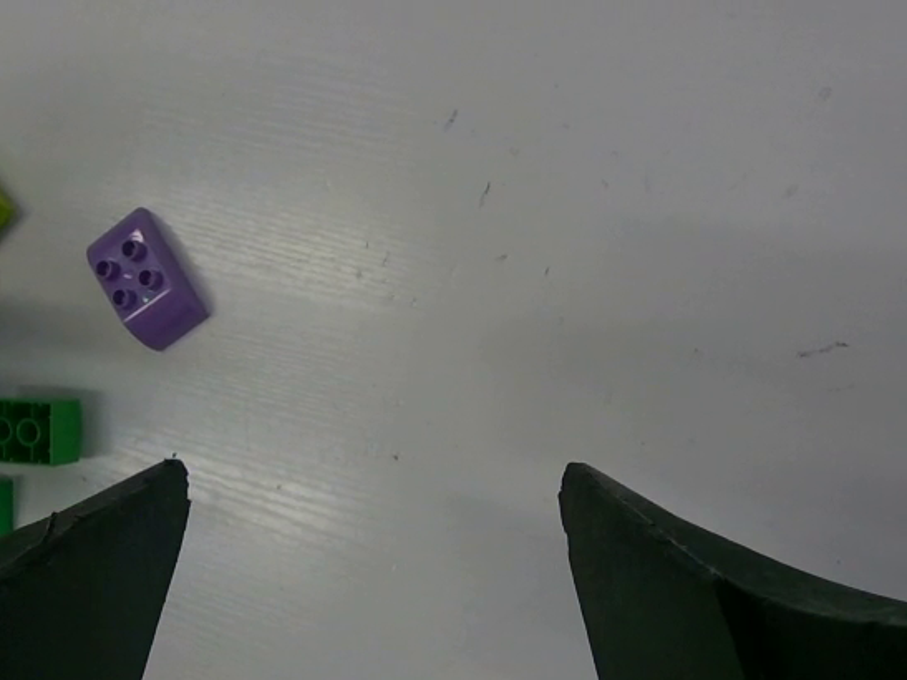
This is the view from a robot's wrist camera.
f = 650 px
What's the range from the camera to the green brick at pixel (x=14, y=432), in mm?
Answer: About 315mm.
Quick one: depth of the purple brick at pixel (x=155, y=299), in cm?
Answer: I'd say 29.9cm.
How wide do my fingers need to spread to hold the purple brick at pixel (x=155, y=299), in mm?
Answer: Maybe 35mm.
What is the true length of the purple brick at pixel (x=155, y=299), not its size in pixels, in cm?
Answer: Roughly 5.9cm at its longest.
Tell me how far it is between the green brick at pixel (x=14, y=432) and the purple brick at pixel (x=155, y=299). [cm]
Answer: roughly 9.9cm
